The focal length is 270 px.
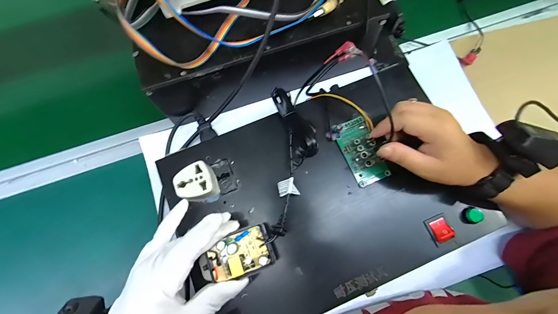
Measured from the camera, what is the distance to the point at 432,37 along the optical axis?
1.634 feet

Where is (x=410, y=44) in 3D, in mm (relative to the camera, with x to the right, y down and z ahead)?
(210, -180, 429)

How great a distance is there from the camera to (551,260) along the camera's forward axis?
0.921 ft

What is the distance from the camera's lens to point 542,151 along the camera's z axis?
23.4cm

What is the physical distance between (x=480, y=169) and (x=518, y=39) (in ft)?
0.997

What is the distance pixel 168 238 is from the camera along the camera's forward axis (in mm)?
260

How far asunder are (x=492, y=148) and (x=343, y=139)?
15.1 centimetres

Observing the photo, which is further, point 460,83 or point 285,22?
point 460,83

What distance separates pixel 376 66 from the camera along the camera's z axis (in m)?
0.415

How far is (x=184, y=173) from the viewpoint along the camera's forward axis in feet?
0.942

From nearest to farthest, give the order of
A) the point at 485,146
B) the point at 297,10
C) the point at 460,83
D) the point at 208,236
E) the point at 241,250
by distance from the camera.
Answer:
1. the point at 208,236
2. the point at 241,250
3. the point at 485,146
4. the point at 297,10
5. the point at 460,83

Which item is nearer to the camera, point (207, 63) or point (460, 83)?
point (207, 63)

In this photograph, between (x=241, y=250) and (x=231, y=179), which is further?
(x=231, y=179)

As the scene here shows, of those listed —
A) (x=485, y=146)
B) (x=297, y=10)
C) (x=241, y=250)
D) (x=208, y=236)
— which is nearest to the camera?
(x=208, y=236)

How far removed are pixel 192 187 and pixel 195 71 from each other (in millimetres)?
131

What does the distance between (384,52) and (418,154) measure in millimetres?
226

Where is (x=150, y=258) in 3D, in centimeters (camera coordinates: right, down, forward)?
(-10.8, 8.5, 22.6)

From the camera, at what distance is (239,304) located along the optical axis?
0.922 ft

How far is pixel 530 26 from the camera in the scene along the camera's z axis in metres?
0.384

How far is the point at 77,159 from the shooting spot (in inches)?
15.64

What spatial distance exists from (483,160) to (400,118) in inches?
3.71

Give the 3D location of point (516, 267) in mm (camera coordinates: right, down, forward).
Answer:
(271, 126, 307)
